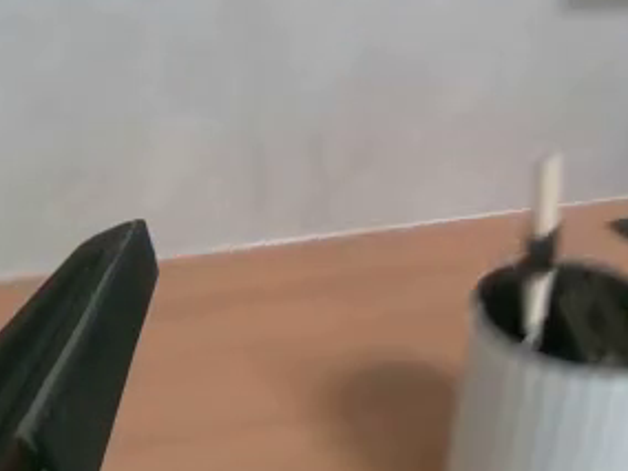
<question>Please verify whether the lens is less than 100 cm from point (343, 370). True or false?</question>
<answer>true</answer>
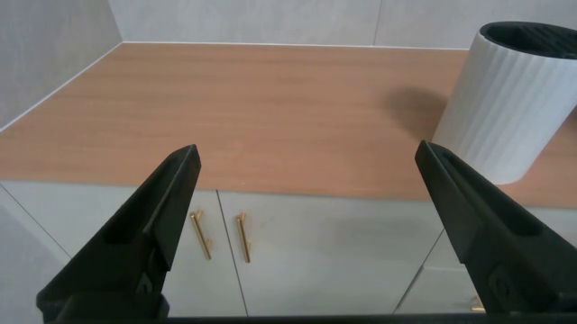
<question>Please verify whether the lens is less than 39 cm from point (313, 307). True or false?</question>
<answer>false</answer>
